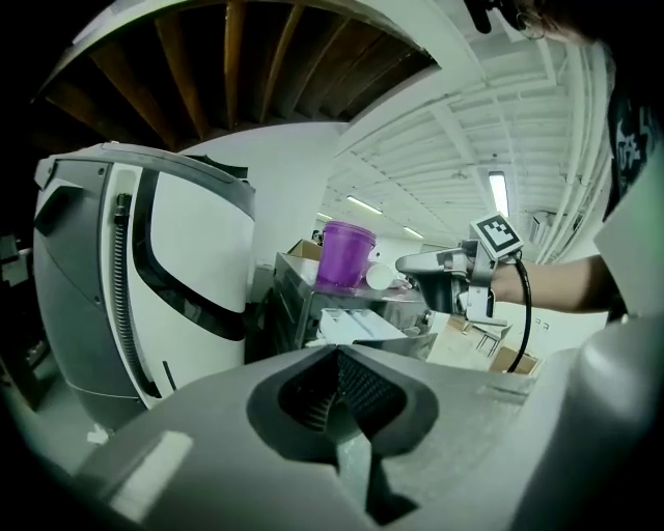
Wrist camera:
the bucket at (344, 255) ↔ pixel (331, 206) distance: 491.7 cm
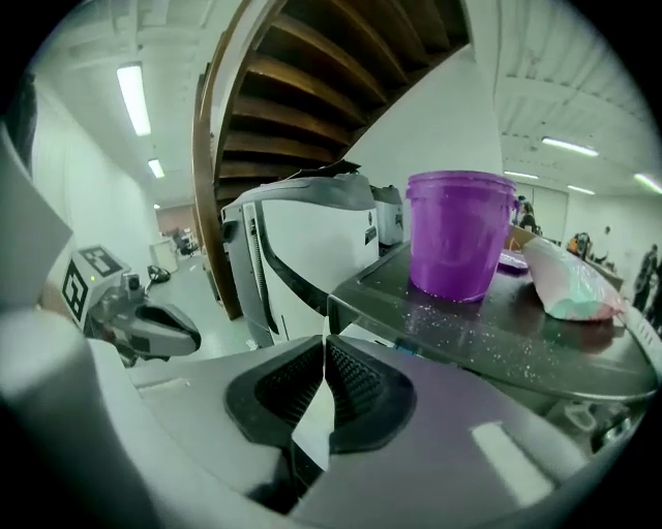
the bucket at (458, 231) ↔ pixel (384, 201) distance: 95.6 cm
